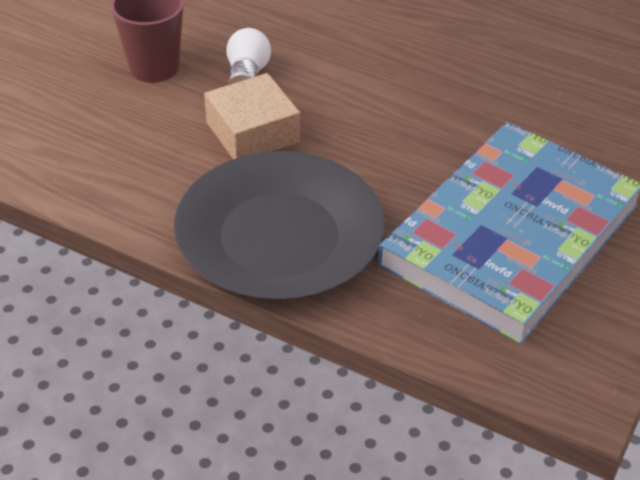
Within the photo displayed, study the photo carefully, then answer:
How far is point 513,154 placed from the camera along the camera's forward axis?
103.5cm

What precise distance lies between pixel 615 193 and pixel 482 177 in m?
0.115

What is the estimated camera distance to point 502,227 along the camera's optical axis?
3.182ft

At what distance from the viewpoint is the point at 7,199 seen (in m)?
1.022

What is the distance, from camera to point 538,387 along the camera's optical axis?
2.898ft

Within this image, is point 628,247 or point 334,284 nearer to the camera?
point 334,284

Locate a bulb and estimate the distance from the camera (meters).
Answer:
(247, 54), 1.117 meters

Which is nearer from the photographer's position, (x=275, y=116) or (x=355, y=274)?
(x=355, y=274)

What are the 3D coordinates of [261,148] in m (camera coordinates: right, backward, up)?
(-0.054, -1.061, 0.084)

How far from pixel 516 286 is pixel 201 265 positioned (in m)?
0.254

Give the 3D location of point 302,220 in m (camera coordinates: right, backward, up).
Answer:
(-0.015, -1.002, 0.017)

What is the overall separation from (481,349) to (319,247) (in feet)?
0.543

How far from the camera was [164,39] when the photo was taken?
1101 millimetres

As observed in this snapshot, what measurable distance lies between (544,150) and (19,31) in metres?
0.553

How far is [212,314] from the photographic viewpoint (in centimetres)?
189.8

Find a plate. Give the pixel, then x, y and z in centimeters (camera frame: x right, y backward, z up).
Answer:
(279,224), at (-3.5, -99.8, 1.3)

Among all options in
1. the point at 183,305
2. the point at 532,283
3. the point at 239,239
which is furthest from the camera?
the point at 183,305

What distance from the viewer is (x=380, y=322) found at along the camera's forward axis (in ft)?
3.042

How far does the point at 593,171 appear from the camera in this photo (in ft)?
3.348
